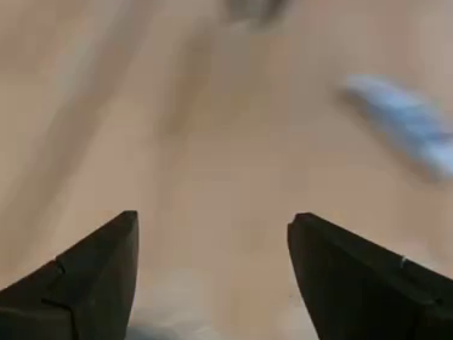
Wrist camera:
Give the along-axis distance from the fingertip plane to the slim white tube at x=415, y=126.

Still 164 mm.

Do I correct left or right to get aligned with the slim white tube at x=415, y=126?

Confirmed: right.

